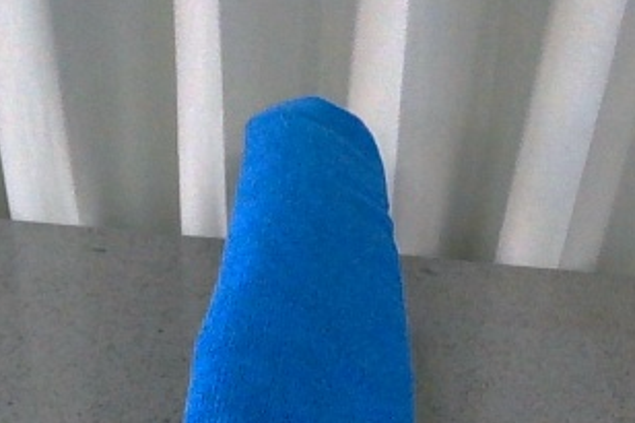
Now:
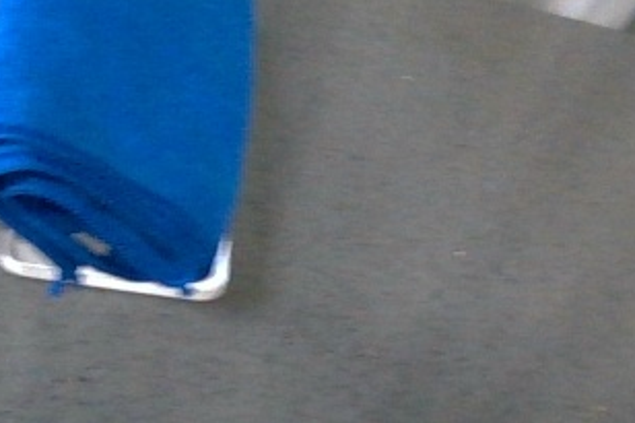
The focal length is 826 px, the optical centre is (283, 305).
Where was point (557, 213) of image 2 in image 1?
out of view
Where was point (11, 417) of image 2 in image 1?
out of view
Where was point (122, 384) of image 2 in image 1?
out of view
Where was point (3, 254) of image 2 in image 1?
out of view
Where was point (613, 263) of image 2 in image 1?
out of view
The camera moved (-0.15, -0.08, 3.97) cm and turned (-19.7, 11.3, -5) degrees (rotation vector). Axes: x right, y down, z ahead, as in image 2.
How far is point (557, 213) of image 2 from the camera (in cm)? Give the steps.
Same point in image 1: out of view, so can't triangulate
Depth ≈ 55.8 cm
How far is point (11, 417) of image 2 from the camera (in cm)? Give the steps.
Same point in image 1: out of view, so can't triangulate
Depth ≈ 36.4 cm
